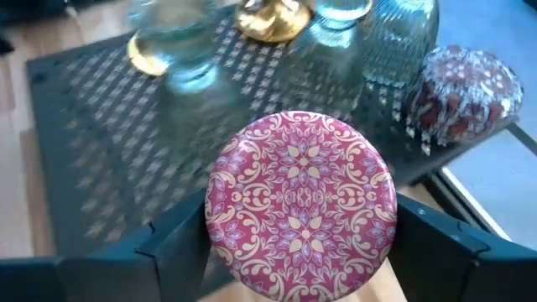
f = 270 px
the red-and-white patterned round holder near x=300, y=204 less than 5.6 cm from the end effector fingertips yep
